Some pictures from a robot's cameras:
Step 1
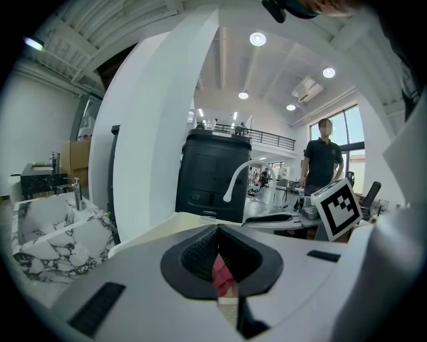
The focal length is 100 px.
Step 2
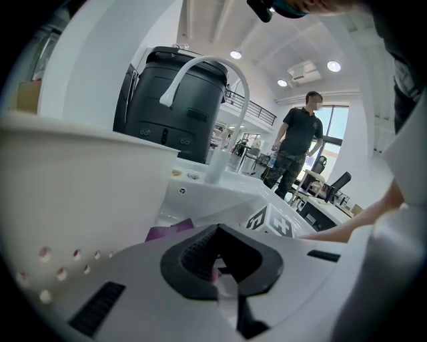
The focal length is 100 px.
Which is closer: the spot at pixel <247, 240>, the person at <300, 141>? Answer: the spot at pixel <247, 240>
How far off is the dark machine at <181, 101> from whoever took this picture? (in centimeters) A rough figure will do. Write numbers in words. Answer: forty-five centimetres
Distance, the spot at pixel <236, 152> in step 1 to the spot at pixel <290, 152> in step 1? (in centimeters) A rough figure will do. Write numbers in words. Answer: six hundred ten centimetres
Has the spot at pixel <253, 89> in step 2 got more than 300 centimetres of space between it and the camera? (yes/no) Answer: yes
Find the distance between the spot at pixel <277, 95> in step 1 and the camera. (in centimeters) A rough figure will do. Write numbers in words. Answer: three hundred ninety centimetres
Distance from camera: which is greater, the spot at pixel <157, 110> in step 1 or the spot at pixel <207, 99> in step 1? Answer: the spot at pixel <207, 99> in step 1
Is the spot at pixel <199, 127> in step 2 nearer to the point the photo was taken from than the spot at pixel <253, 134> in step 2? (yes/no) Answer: yes
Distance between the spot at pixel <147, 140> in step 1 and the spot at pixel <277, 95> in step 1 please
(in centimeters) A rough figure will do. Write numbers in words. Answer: six hundred thirty centimetres
